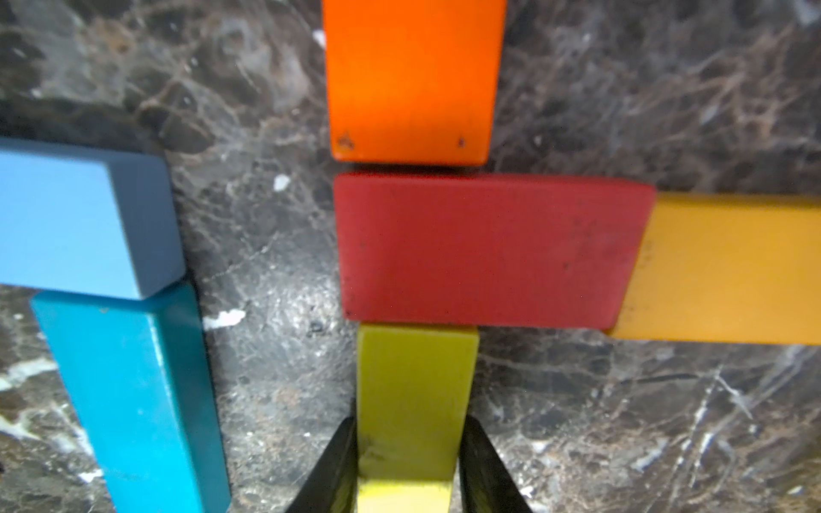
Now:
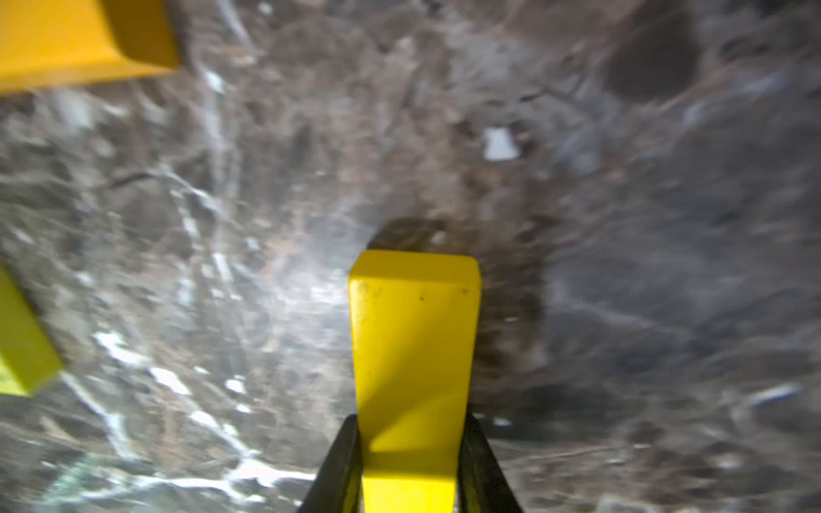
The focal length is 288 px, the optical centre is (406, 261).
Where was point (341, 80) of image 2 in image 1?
out of view
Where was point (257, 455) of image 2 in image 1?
out of view
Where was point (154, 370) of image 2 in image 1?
out of view
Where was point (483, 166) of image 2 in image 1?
out of view
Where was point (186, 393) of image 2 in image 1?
out of view
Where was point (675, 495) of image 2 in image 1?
out of view
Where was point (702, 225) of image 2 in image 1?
out of view
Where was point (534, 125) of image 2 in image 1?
out of view
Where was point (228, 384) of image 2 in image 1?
out of view
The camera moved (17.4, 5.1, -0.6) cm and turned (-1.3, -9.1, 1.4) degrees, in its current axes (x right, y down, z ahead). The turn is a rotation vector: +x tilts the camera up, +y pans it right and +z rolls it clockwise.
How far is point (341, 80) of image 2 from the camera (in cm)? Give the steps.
Match in image 1: out of view, so can't triangulate
Depth ~ 6.4 cm
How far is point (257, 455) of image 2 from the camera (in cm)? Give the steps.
Match in image 1: out of view, so can't triangulate
Depth ~ 12.1 cm
